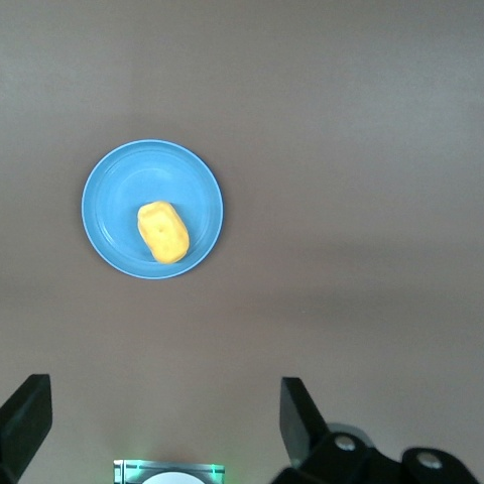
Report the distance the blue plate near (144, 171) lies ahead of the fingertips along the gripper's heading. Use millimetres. Approximately 407 millimetres.
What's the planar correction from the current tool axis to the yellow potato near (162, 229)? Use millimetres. Left by 29 millimetres; up by 36 millimetres.
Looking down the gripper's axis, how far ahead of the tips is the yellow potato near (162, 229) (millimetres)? Approximately 372 millimetres.
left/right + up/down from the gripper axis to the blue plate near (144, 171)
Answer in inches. Left by 2.2 inches; up by 4.5 inches.
